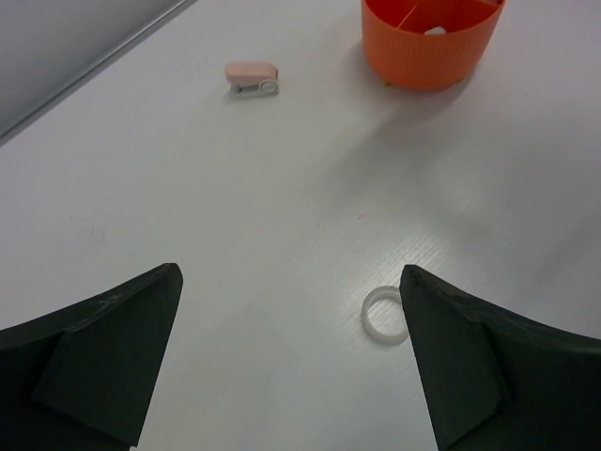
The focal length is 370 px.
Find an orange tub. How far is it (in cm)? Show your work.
Pixel: (432, 48)
Endpoints: (363, 45), (486, 45)
Span in pixels = 486 - 363 = 123 px
True span ≈ 13.4 cm
Distance from the camera = focal length * true span / span in pixels = 370 * 13.4 / 123 = 40.3 cm
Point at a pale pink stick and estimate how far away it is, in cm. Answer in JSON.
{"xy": [252, 77], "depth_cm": 44.9}
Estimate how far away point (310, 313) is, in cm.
36.2
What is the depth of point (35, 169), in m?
0.480
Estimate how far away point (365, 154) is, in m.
0.421
